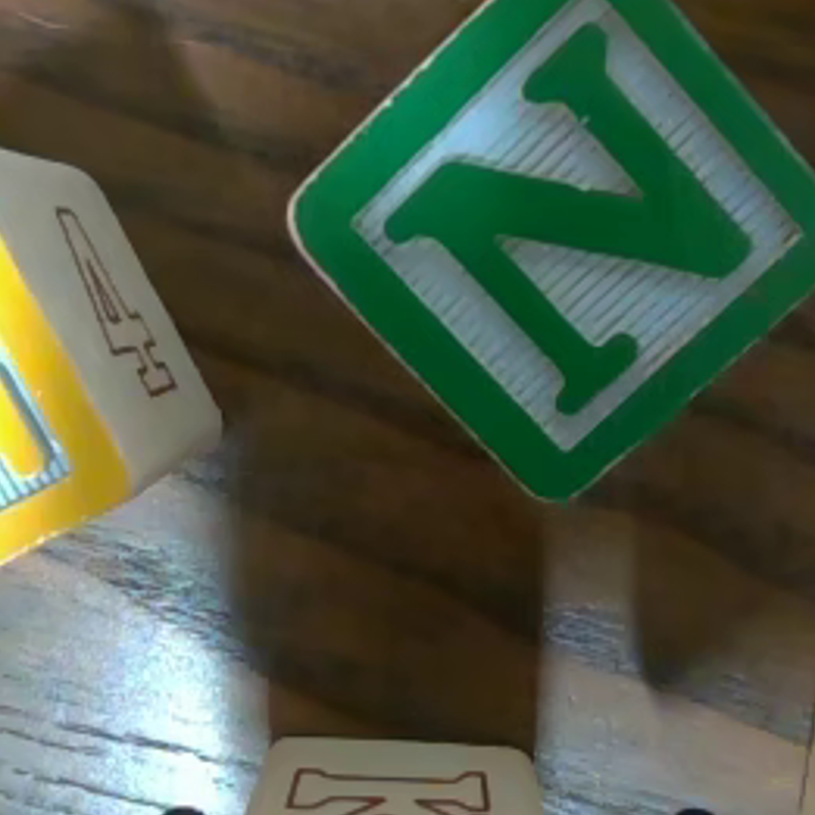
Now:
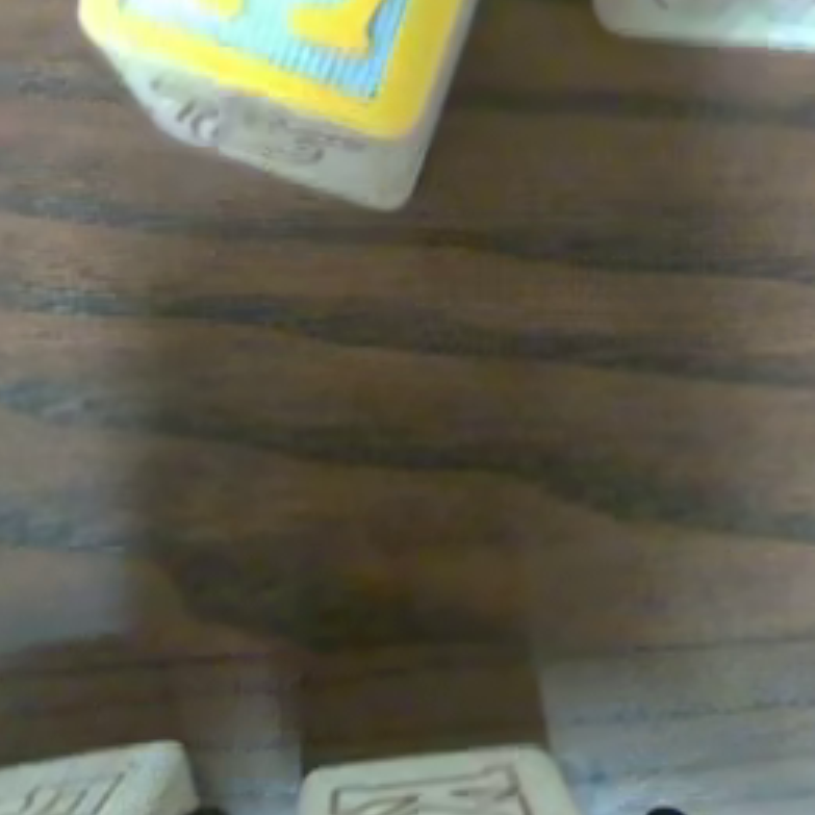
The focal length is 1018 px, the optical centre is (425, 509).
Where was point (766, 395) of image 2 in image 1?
out of view
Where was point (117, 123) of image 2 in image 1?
out of view
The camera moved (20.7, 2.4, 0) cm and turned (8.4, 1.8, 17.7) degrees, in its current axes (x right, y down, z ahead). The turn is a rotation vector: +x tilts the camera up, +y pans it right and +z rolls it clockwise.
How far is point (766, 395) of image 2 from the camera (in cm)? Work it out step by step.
Same point in image 1: out of view, so can't triangulate
Depth ≈ 11.8 cm
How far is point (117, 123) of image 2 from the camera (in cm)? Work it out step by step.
Same point in image 1: out of view, so can't triangulate
Depth ≈ 11.2 cm
